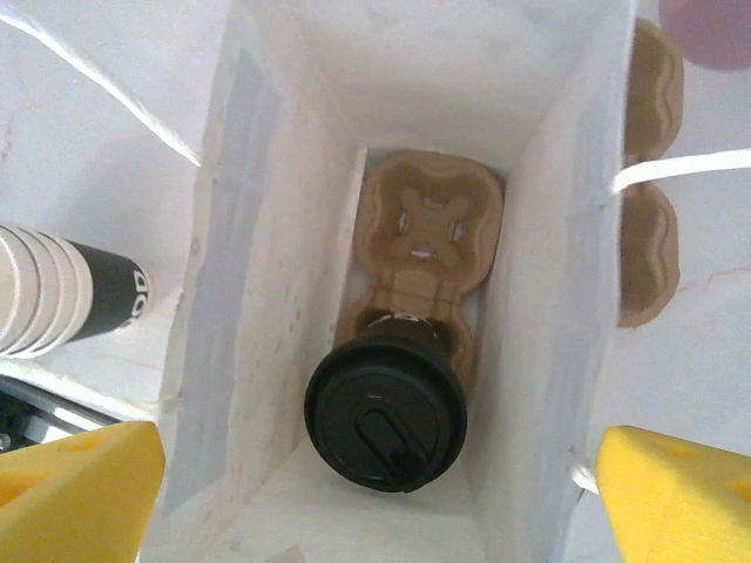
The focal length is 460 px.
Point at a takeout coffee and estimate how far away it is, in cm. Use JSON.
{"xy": [386, 413], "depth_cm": 23.5}
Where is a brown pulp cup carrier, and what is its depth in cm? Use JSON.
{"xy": [428, 224], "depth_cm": 38.0}
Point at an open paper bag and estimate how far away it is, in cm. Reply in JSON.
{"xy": [271, 235], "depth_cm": 20.2}
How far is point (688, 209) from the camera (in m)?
0.37
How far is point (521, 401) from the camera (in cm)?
19.3
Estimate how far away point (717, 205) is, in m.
0.37
